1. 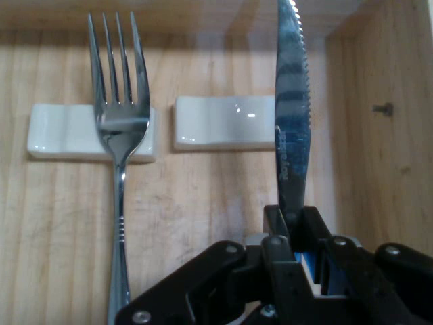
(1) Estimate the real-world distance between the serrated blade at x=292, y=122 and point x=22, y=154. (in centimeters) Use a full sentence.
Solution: Measured point to point, the serrated blade at x=292, y=122 and point x=22, y=154 are 17.5 centimetres apart.
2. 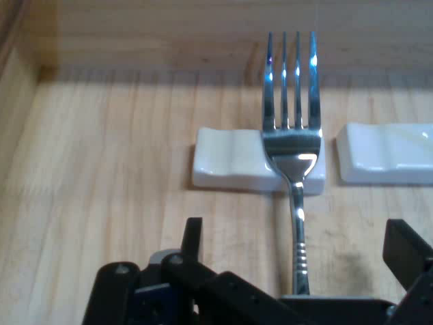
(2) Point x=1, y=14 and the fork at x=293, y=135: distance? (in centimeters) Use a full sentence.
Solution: The fork at x=293, y=135 lies at a distance from point x=1, y=14 of about 15.0 centimetres.
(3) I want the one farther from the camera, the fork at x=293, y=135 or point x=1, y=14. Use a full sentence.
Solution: Looking at the fork at x=293, y=135 and point x=1, y=14, the one further back is the fork at x=293, y=135.
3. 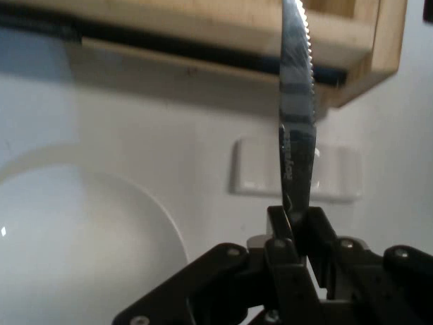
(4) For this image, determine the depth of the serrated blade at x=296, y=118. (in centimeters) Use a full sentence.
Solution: Along the camera's viewing axis, the serrated blade at x=296, y=118 is 17.4 centimetres out.
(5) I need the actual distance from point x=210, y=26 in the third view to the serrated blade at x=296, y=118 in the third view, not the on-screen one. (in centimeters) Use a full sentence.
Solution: The actual distance between point x=210, y=26 in the third view and the serrated blade at x=296, y=118 in the third view is close to 11.1 centimetres.
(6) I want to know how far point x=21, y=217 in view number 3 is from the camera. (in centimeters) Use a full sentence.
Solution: The distance from the camera to point x=21, y=217 in view number 3 is 32.5 centimetres.
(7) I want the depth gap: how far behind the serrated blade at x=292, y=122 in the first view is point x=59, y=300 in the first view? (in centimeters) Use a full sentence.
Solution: The depth of point x=59, y=300 in the first view minus the depth of the serrated blade at x=292, y=122 in the first view comes out to 6.5 centimetres.
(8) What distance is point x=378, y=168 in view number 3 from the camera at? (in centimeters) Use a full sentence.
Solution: The camera is separated from point x=378, y=168 in view number 3 by 36.2 centimetres.
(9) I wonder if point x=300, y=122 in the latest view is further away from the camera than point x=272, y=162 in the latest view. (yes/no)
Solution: No
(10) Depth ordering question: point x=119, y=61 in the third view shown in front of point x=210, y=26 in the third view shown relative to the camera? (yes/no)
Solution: No
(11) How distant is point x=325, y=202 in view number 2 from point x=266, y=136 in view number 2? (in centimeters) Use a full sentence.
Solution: Point x=266, y=136 in view number 2 and point x=325, y=202 in view number 2 sit about 5.0 centimetres from each other.
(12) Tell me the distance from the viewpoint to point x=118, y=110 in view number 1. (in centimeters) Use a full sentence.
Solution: Point x=118, y=110 in view number 1 sits 24.5 centimetres from the camera.
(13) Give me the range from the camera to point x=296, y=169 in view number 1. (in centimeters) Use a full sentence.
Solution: The z-distance from the camera to point x=296, y=169 in view number 1 is 17.7 centimetres.
